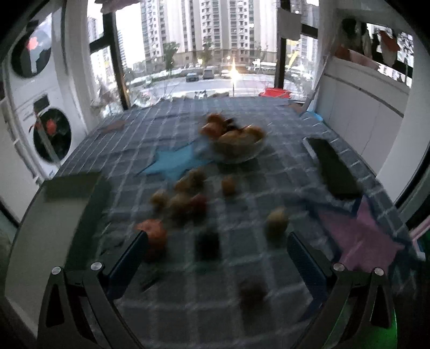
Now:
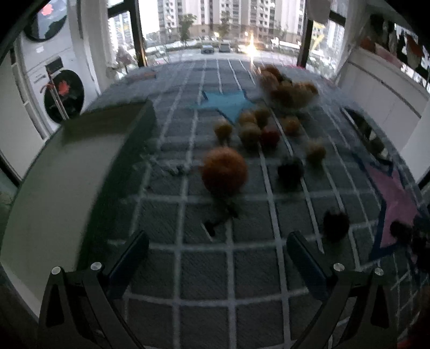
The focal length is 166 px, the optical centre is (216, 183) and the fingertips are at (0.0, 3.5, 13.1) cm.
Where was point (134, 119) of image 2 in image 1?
[90, 192]
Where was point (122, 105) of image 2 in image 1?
[83, 174]
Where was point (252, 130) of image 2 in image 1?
[177, 202]
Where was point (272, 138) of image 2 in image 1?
[199, 206]
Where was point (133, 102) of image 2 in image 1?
[91, 172]
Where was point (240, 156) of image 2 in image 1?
[162, 231]
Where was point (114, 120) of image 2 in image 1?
[80, 187]
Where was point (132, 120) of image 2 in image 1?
[89, 192]
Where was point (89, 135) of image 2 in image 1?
[62, 197]
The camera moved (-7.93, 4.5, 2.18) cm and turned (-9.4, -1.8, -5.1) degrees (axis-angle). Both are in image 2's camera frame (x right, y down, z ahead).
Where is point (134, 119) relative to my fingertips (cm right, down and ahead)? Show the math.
Match in image 1: (90, 192)
Lens distortion: too large to triangulate
Estimated depth ≈ 21.2 cm
Right of the camera ≈ -12.2 cm
Down from the camera ≈ -9.5 cm
From the fingertips = (right, down, depth) - fingertips = (-12.2, -9.5, 21.2) - (0.0, 3.5, 13.1) = (-12.2, -13.0, 8.1) cm
Between the fingers? no
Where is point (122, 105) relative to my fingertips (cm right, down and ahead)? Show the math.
Match in image 1: (83, 174)
Lens distortion: too large to triangulate
Estimated depth ≈ 20.1 cm
Right of the camera ≈ -14.1 cm
Down from the camera ≈ -11.8 cm
From the fingertips = (right, down, depth) - fingertips = (-14.1, -11.8, 20.1) - (0.0, 3.5, 13.1) = (-14.1, -15.3, 7.0) cm
Between the fingers? no
